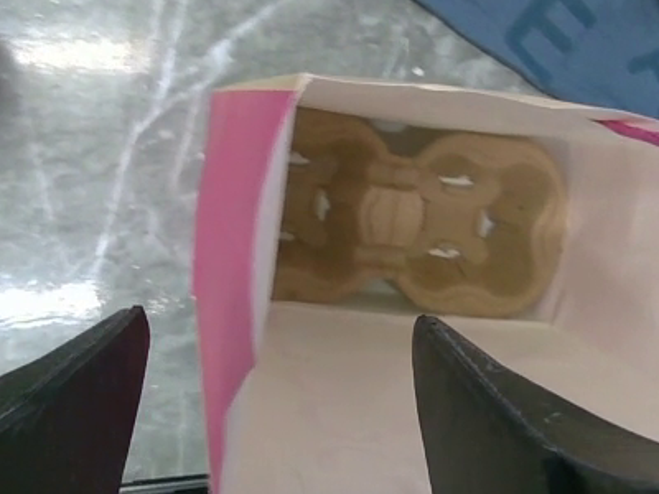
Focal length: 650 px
ok so the spot at pixel [504, 313] and the spot at pixel [458, 428], which one is further away from the camera in this shot
the spot at pixel [504, 313]

does the spot at pixel [70, 190] exceed 20 cm in distance from the camera
Reply YES or NO.
YES

Find the real distance, not the image one, between the spot at pixel [70, 190] and the spot at pixel [504, 313].
~26.9 cm

Where along the depth axis is the spot at pixel [158, 233], counting from the camera?
~38.1 cm

How far is the spot at pixel [83, 114] from where the picture was taken?
~35.9 cm

Tell me the distance between the camera and the spot at pixel [42, 320].
~37.3 cm

How far off is the spot at pixel [140, 473] from whoever took this picture?
~40.3 cm

